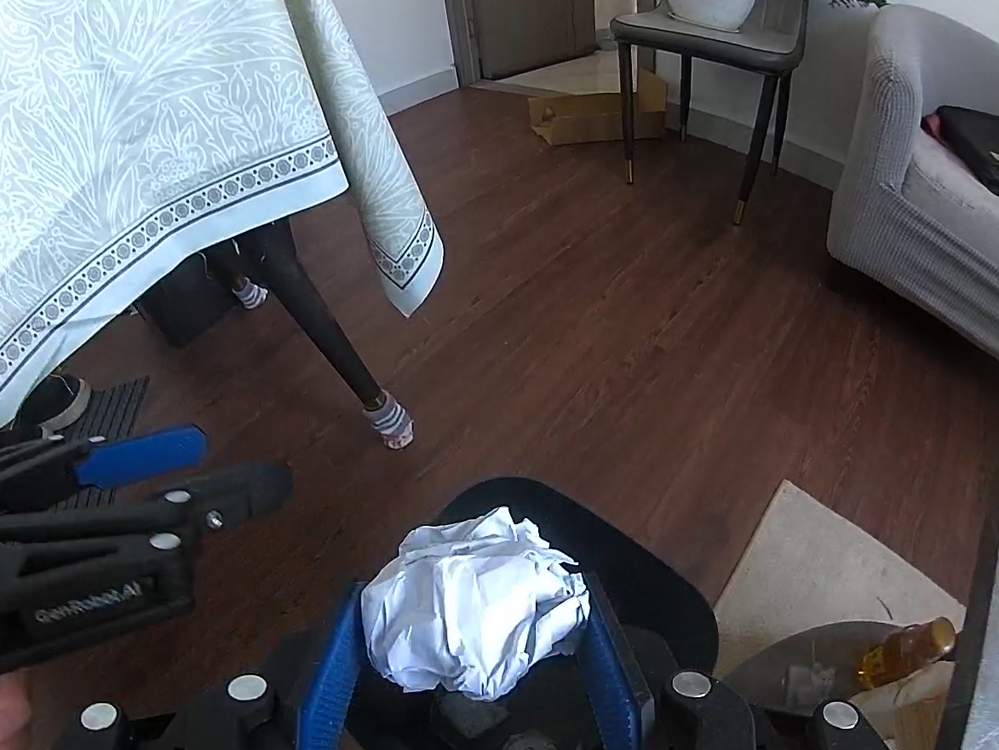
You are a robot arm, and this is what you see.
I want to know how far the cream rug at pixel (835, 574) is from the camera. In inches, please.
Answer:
22.0in
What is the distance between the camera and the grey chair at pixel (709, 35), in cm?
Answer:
74.8cm
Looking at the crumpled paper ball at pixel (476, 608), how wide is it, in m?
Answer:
0.046m
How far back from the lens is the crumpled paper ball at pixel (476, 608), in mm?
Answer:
98mm
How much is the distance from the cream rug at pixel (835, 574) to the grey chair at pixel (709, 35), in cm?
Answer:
105.0cm
